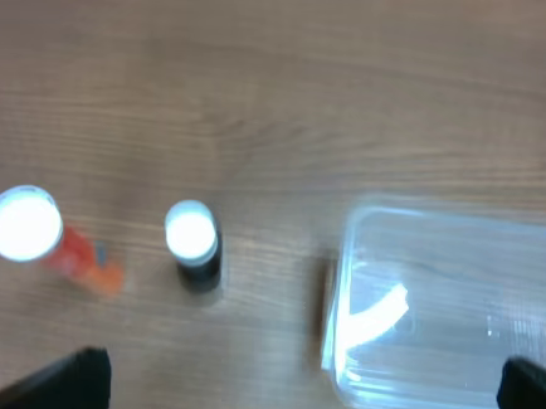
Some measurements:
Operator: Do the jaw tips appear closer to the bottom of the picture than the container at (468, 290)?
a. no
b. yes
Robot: b
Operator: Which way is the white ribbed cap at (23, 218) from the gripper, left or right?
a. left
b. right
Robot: a
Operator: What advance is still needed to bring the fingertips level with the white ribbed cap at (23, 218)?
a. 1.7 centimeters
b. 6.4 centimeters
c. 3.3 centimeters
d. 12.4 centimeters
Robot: d
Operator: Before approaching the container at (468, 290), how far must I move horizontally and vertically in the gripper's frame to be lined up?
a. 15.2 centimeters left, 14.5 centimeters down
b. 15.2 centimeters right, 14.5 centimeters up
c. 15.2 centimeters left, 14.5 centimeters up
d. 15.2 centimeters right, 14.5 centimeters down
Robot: d
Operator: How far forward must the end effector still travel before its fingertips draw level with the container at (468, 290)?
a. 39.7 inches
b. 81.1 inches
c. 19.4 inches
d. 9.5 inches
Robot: d
